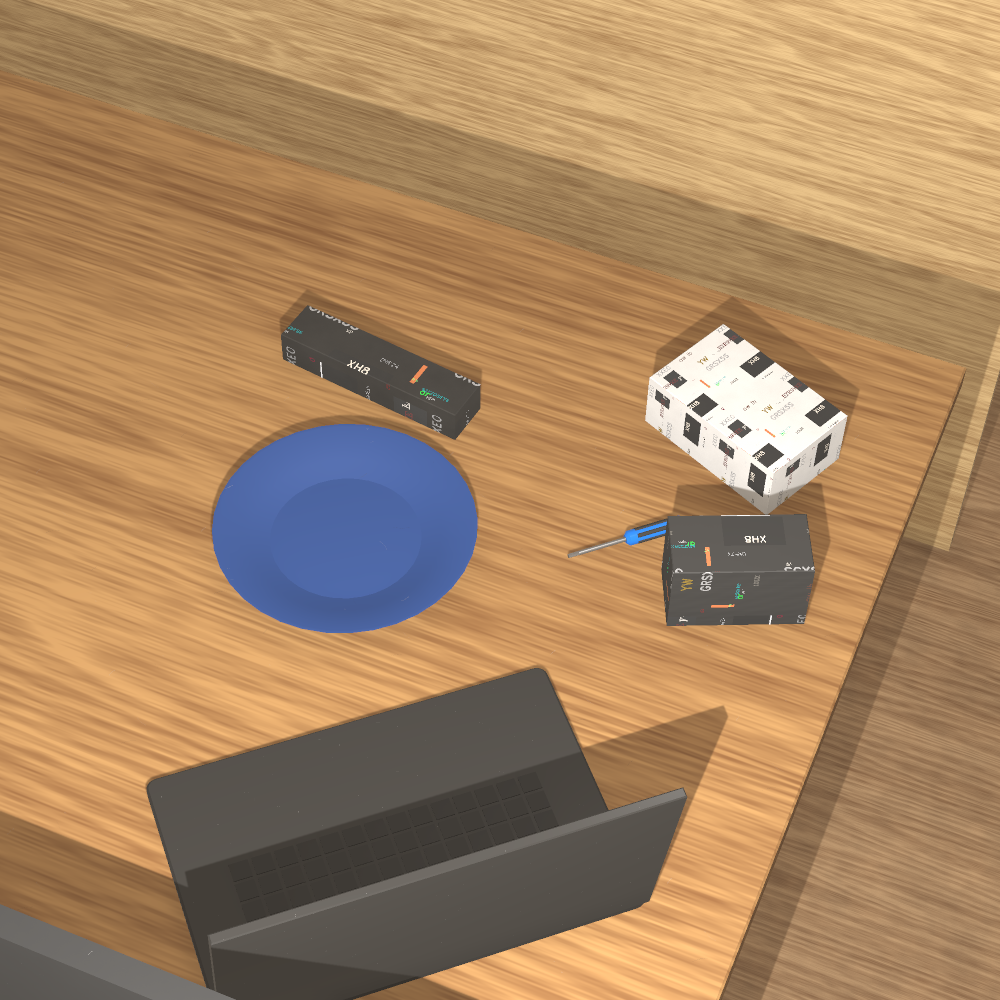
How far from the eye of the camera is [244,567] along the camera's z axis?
6.556 ft

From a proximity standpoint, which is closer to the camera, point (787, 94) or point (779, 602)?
point (779, 602)

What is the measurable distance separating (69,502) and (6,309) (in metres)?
0.255

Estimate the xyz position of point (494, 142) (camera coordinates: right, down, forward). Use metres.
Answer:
(-0.007, -0.423, 2.683)

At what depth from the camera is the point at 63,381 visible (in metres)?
2.150

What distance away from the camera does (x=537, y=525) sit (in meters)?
2.052

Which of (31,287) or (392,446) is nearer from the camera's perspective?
(392,446)

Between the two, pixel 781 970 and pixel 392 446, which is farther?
pixel 781 970

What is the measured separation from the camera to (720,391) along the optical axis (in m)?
2.072

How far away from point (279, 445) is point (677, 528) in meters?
0.384

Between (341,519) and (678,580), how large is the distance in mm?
321

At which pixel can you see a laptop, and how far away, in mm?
(395, 824), 1841 mm

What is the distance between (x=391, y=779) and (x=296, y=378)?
0.463 metres

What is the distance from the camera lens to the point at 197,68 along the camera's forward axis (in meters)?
2.793

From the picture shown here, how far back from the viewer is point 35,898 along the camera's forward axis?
180.9 centimetres

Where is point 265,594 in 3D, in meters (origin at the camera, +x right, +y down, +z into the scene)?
(-0.205, 0.083, 1.980)

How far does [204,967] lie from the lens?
1760mm

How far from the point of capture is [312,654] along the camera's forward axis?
196.0 cm
